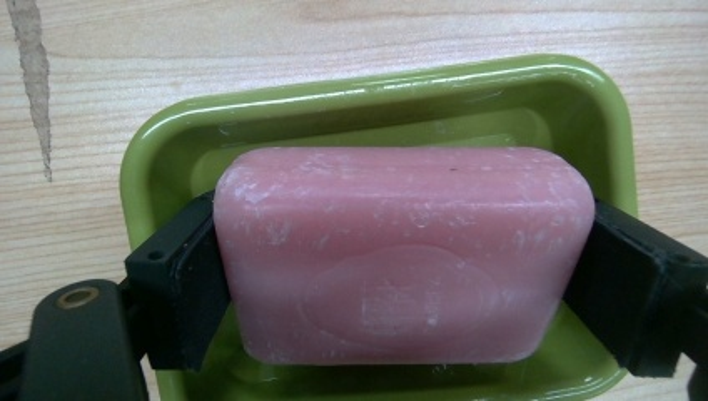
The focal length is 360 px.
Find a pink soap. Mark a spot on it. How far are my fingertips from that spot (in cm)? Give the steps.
Where the fingertips would meet: pixel (385, 224), depth ≈ 11.4 cm
Pink soap: pixel (401, 249), depth ≈ 7.2 cm
Forward = object depth - fingertip depth = 7.2 - 11.4 = -4.2 cm
Right of the fingertips ≈ 0.0 cm
Down from the fingertips ≈ 0.2 cm
Straight-line distance = √(forward² + right² + down²) = √((-4.2)² + 0.0² + 0.2²) = 4.2 cm
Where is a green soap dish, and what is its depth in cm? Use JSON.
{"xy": [531, 101], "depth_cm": 10.5}
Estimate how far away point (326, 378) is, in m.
0.112
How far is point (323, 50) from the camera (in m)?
0.121
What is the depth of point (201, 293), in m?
0.073
